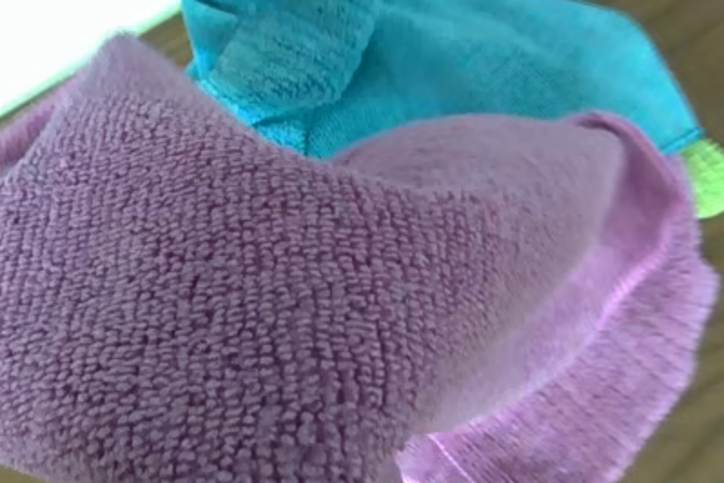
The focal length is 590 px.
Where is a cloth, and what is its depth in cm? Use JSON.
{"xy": [338, 57], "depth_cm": 23.8}
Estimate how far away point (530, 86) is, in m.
0.238
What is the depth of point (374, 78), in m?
0.246
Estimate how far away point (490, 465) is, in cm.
25.3
